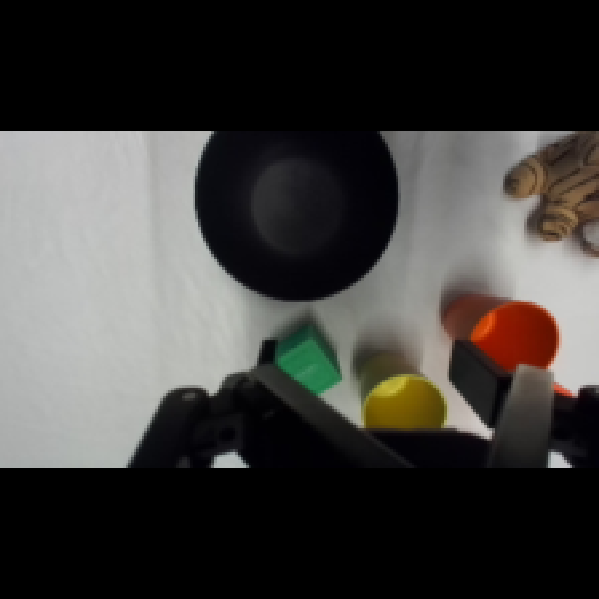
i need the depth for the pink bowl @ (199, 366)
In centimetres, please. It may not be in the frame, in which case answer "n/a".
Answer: n/a
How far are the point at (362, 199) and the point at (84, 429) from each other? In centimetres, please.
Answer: about 42.6 centimetres
